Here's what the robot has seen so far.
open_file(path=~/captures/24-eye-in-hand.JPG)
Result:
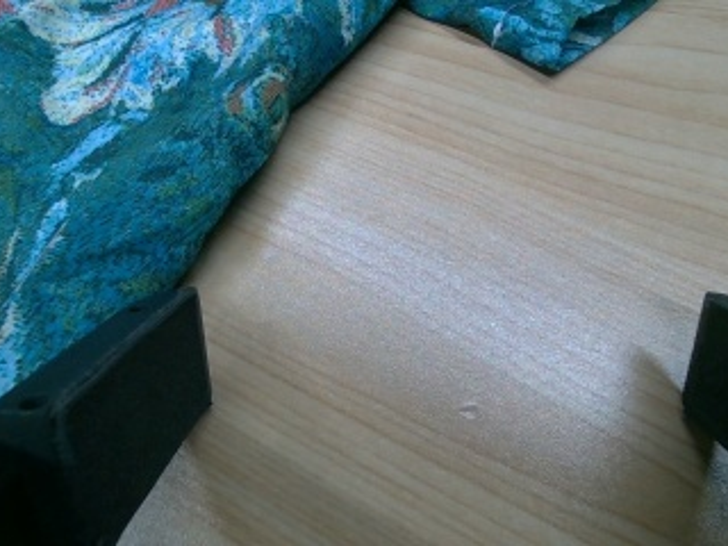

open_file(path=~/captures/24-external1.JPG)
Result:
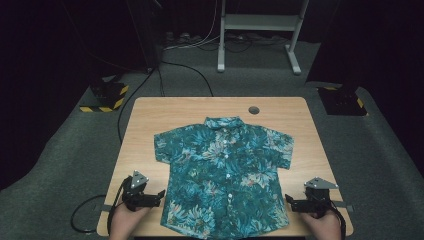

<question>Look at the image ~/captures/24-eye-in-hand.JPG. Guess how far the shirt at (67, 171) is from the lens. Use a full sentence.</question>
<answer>The estimated depth of the shirt at (67, 171) from the camera is 121 mm.</answer>
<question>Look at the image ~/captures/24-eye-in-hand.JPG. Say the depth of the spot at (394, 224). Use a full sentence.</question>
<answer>Seen from the camera, the spot at (394, 224) lies at a depth of 114 mm.</answer>
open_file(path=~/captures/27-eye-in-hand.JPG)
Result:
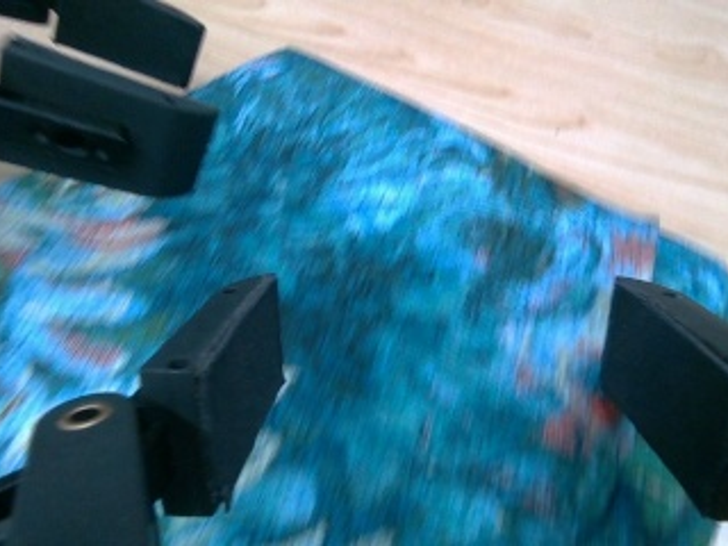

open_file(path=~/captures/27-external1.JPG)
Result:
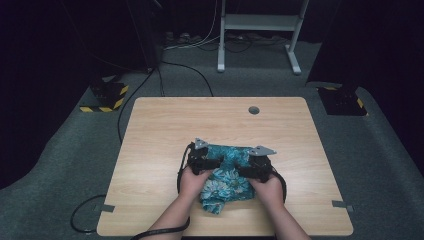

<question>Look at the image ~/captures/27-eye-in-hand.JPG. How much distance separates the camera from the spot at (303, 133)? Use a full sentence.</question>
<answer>From where the picture was taken, the spot at (303, 133) is about 169 mm away.</answer>
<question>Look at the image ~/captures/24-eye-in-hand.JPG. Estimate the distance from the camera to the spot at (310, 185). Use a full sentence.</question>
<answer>The camera is separated from the spot at (310, 185) by 121 mm.</answer>
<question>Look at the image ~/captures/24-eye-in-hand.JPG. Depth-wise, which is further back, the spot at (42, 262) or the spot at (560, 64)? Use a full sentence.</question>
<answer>Of the spot at (42, 262) and the spot at (560, 64), the camera is farther from the spot at (560, 64).</answer>
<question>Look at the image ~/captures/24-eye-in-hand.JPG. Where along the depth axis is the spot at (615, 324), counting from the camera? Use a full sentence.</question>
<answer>The z-distance from the camera to the spot at (615, 324) is 99 mm.</answer>
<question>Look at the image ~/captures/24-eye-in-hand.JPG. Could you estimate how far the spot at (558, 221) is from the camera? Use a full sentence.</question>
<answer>The distance between the lens and the spot at (558, 221) is 111 mm.</answer>
